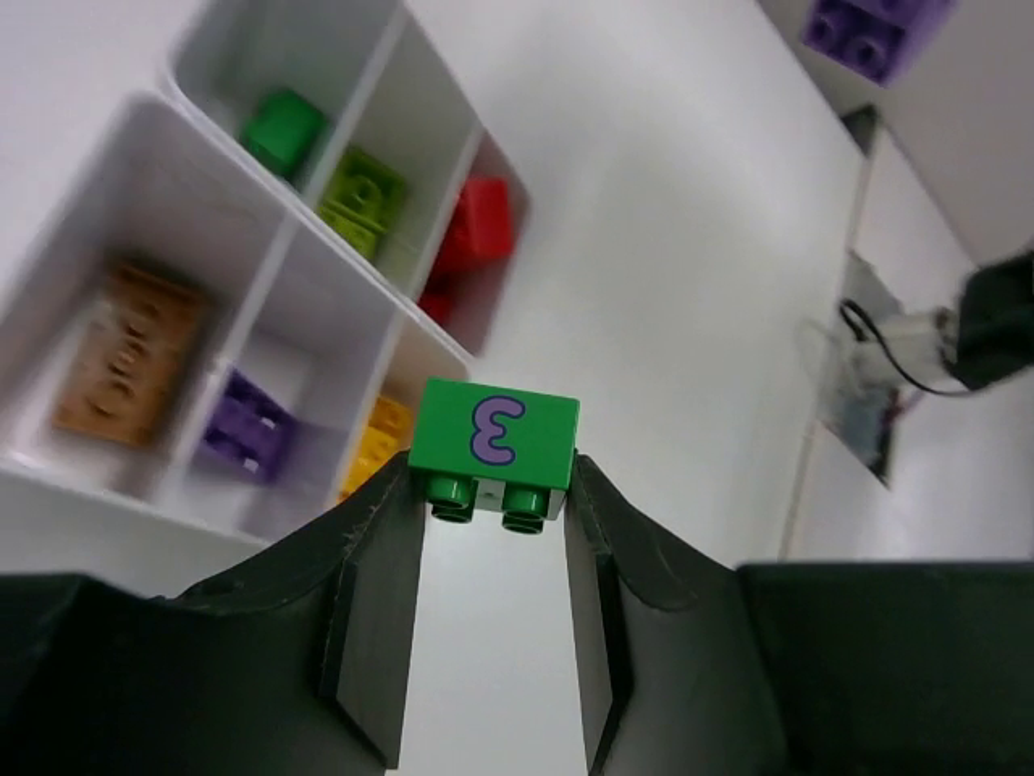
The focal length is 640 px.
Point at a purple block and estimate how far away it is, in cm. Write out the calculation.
Location: (249, 432)
Edge pixels: (234, 464), (267, 396)
Size in the image = sqrt((267 - 234)^2 + (464 - 396)^2) = 76 px
True size ≈ 3.0 cm
Distance = focal length * true size / size in the image = 640 * 3.0 / 76 = 25.3 cm
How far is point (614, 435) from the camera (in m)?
0.412
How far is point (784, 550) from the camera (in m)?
0.497
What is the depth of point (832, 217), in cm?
63.3
